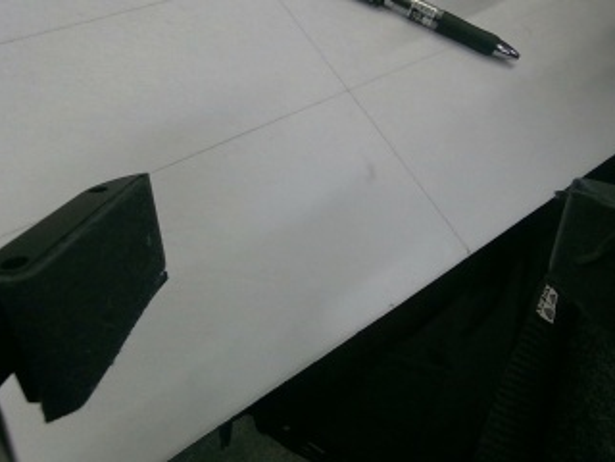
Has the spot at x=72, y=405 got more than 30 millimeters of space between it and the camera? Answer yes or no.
yes
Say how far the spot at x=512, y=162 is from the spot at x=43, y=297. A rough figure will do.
227 millimeters
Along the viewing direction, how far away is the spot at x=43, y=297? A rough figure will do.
62 millimeters
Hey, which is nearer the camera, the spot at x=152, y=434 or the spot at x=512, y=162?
the spot at x=152, y=434
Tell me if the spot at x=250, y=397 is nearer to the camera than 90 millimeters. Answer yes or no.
no
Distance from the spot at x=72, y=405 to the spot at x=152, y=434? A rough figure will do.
93 millimeters
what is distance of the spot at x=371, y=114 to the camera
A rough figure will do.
221 millimeters
